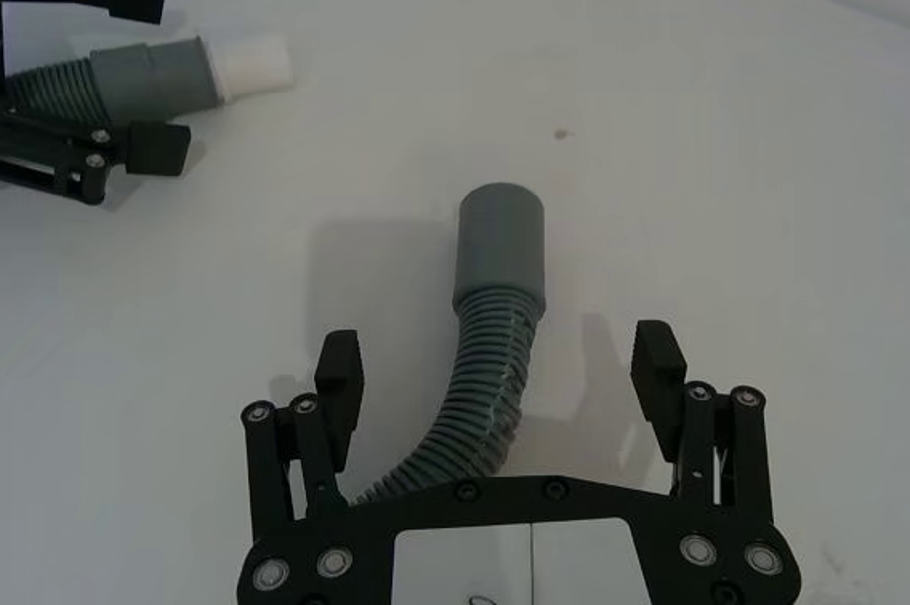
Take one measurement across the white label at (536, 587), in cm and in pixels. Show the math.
True span ≈ 4.0 cm
Endpoints: (393, 587), (646, 587)
Span in pixels = 646 - 393 = 253 px
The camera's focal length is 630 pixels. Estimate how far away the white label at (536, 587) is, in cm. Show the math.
Distance = focal length · true span / span in pixels = 630 · 4.0 / 253 = 10.0 cm
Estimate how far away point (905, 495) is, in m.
0.18
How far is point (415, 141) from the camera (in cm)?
23.3
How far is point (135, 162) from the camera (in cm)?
19.6
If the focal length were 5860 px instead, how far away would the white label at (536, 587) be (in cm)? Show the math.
Distance = focal length · true span / span in pixels = 5860 · 4.0 / 253 = 92.6 cm
